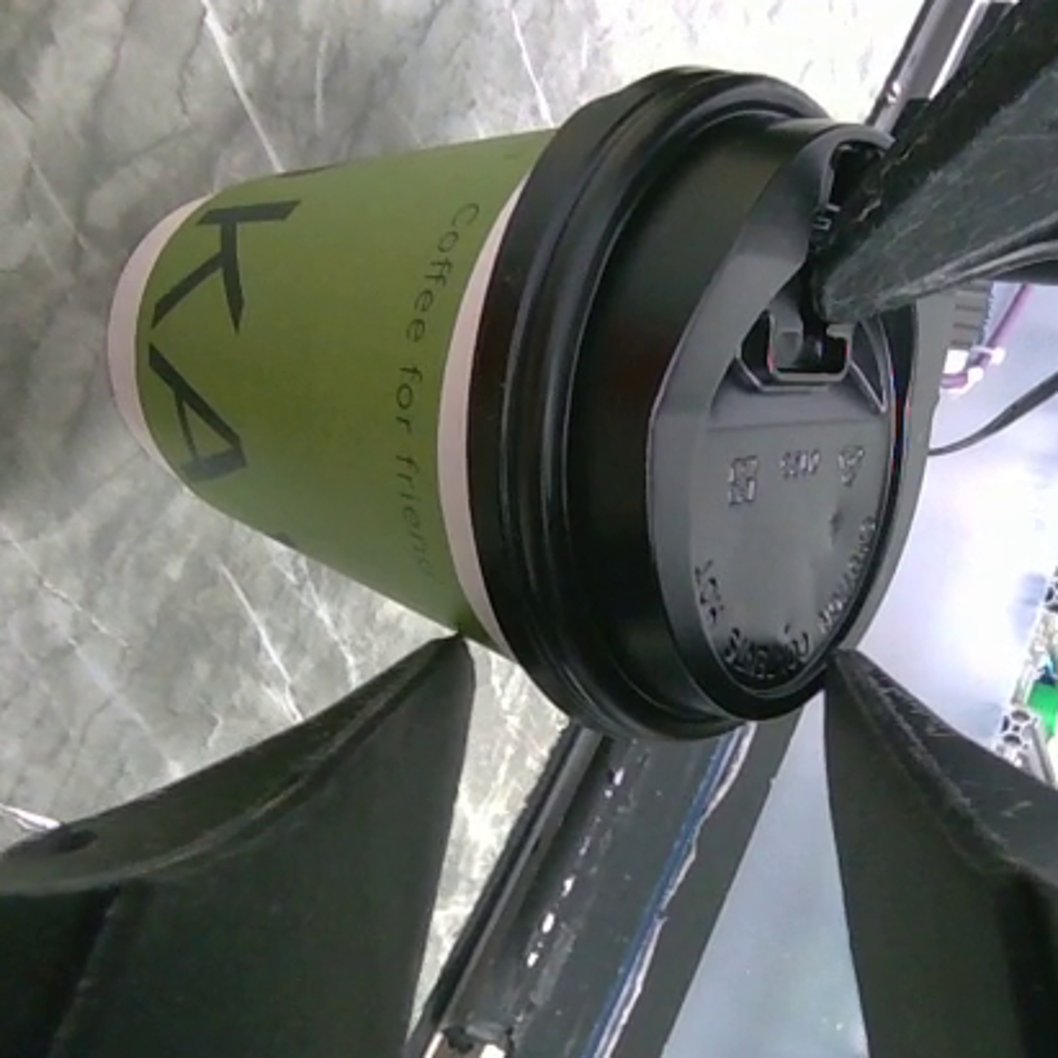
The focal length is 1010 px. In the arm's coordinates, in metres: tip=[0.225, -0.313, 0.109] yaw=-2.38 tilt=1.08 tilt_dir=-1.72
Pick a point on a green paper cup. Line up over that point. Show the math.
Green paper cup: at (521, 379)
Spot straight below the gripper: (641, 666)
Gap right in the image: about -0.033 m
Gap up in the image: about 0.047 m
Image right, in the arm's axes = (cos(yaw), sin(yaw)) = (cos(-2.38), sin(-2.38)) = (-0.724, -0.690)
Image up, in the arm's axes = (-sin(yaw), cos(yaw)) = (0.690, -0.724)
Move = gap right * image right + gap up * image up = -0.033 * (-0.724, -0.690) + 0.047 * (0.690, -0.724) = (0.056, -0.011) m
Target = tip + move = (0.225, -0.313) + (0.056, -0.011) = (0.281, -0.324) m
Distance to move = sqrt(0.056^2 + (-0.011)^2) = 0.057 m
Lined up already (within 0.02 m)? 0.057 >= 0.02, so no
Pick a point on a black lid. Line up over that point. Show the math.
Black lid: at (688, 444)
Spot straight below the gripper: (641, 666)
Gap right in the image: about -0.023 m, ignoring height (the point only appears right of the landing spot because of the viewpoint)
Gap up in the image: about 0.040 m
Image right, in the arm's axes = (cos(yaw), sin(yaw)) = (cos(-2.38), sin(-2.38)) = (-0.724, -0.690)
Image up, in the arm's axes = (-sin(yaw), cos(yaw)) = (0.690, -0.724)
Move = gap right * image right + gap up * image up = -0.023 * (-0.724, -0.690) + 0.040 * (0.690, -0.724) = (0.044, -0.013) m
Target = tip + move = (0.225, -0.313) + (0.044, -0.013) = (0.269, -0.326) m
Distance to move = sqrt(0.044^2 + (-0.013)^2) = 0.046 m
Lined up already (within 0.02 m)? 0.046 >= 0.02, so no
